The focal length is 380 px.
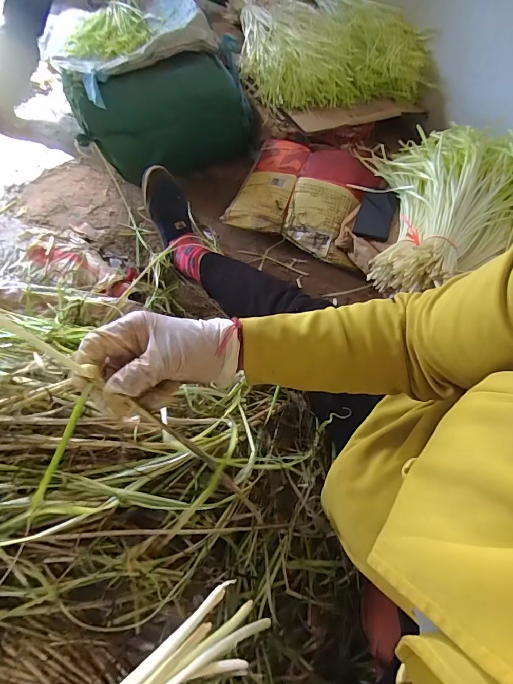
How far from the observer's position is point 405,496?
0.872 ft

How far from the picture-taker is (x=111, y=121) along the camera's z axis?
845mm

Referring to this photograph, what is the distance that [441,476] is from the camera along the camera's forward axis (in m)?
0.243

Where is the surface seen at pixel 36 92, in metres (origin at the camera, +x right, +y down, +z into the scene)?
(-0.706, -0.806, 1.246)

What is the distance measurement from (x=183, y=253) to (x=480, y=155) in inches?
25.78

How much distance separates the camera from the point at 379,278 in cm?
73.5

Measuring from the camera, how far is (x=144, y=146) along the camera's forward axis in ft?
3.038

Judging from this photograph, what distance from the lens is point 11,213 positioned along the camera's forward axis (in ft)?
3.272

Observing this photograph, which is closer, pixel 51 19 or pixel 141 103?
pixel 141 103

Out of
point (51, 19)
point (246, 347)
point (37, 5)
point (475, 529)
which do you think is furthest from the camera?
point (37, 5)

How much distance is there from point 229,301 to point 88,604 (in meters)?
0.475

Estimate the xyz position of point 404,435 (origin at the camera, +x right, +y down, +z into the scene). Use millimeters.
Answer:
(166, 103, 410)

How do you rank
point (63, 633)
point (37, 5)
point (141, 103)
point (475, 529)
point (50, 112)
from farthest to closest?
1. point (50, 112)
2. point (37, 5)
3. point (141, 103)
4. point (63, 633)
5. point (475, 529)

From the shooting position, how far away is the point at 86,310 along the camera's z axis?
763 mm

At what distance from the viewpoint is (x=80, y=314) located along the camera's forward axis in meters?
0.759

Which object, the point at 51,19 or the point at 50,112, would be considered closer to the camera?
the point at 51,19

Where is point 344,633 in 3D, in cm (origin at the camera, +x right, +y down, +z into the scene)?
(12.6, 41.0, 53.3)

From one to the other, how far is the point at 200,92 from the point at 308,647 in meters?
1.105

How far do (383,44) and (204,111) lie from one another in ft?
1.843

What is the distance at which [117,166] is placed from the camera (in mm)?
957

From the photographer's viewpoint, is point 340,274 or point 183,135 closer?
point 340,274

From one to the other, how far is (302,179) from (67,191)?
2.083 feet

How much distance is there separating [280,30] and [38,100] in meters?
0.806
